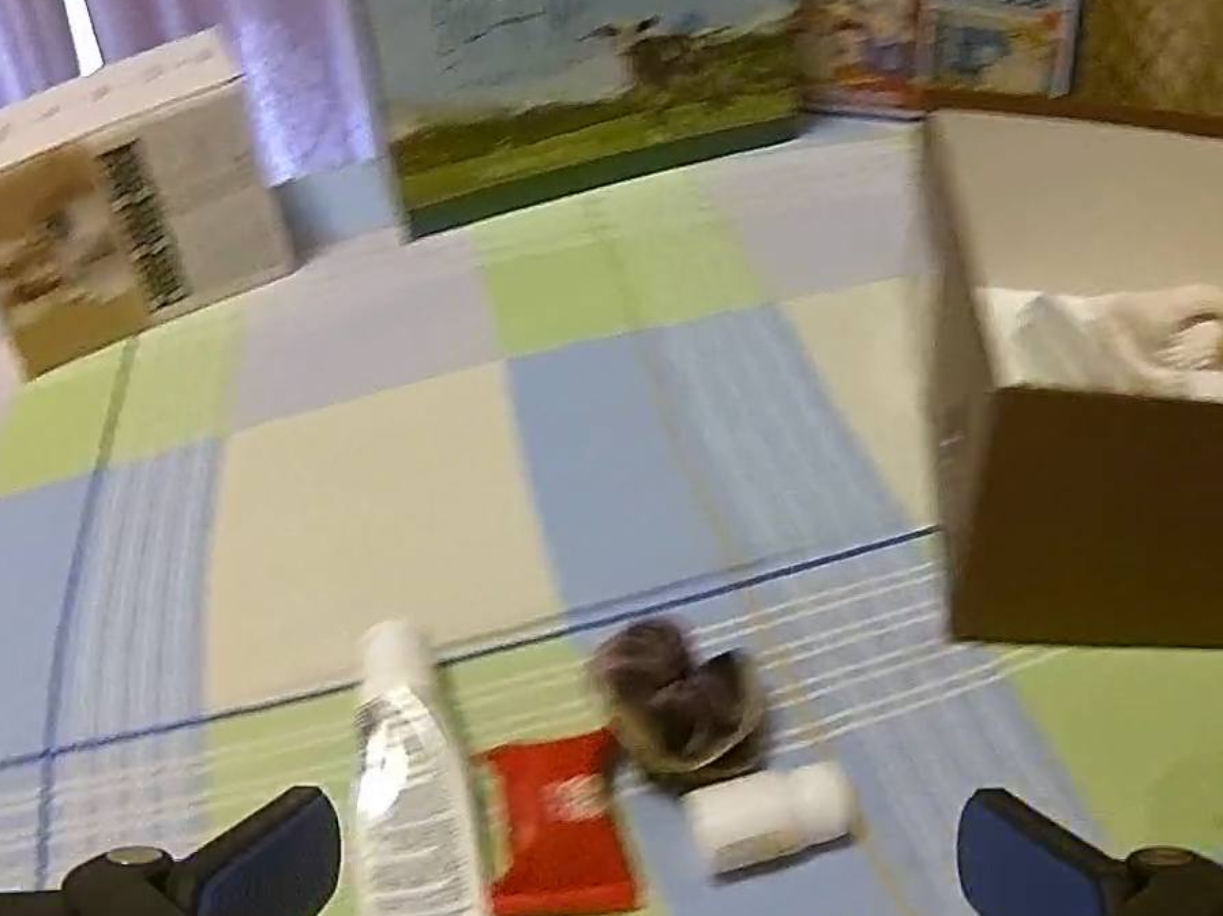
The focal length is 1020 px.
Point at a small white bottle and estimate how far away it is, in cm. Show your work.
Position in the image: (771, 821)
Edge pixels: (694, 839), (852, 792)
Size in pixels = sqrt((852 - 694)^2 + (839 - 792)^2) = 165 px
Actual size ≈ 5.1 cm
Distance from the camera = focal length * actual size / size in pixels = 1020 * 5.1 / 165 = 31.5 cm
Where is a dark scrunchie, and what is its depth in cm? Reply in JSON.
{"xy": [679, 709], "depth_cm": 31.3}
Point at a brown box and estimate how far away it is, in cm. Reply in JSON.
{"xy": [1156, 532], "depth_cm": 31.3}
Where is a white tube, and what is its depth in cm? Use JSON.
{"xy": [413, 818], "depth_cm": 32.1}
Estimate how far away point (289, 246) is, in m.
0.60
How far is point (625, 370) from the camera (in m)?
0.49
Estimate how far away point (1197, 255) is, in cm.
48.1
